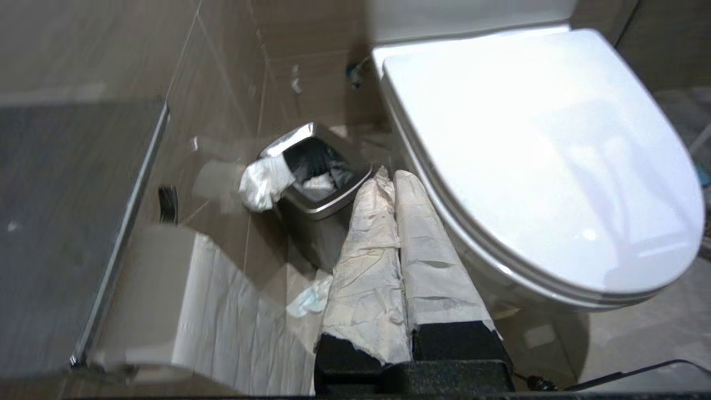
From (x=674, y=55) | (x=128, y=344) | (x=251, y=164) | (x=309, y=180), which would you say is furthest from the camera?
(x=674, y=55)

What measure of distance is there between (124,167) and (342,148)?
58.9cm

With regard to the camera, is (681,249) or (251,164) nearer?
(681,249)

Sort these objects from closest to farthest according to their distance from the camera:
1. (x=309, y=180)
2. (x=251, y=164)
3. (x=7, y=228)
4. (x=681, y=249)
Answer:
(x=7, y=228) < (x=681, y=249) < (x=251, y=164) < (x=309, y=180)

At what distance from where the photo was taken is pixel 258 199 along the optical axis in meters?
0.689

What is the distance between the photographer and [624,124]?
519 mm

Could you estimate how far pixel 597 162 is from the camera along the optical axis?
0.485 m

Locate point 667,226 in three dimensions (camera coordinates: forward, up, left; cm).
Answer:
(42.8, -2.3, -37.1)

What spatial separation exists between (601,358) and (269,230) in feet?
2.506

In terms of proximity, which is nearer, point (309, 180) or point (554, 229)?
point (554, 229)

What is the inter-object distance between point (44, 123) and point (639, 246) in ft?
1.845

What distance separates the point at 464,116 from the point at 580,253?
252 millimetres

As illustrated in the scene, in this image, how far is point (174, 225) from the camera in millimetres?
279

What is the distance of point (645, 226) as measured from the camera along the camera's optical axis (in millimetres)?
429

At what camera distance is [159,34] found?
42.6 cm

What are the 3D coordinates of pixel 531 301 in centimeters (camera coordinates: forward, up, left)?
(45.7, -12.0, -22.2)

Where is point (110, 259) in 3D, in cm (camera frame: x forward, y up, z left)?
(16.3, -2.4, 11.3)

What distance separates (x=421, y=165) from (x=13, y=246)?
1.530 feet

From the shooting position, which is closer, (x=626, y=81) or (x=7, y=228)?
(x=7, y=228)

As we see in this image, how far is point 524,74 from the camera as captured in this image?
1.949 ft

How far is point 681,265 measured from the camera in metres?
0.403

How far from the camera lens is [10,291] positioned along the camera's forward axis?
0.153m

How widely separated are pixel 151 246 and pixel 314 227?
0.455m
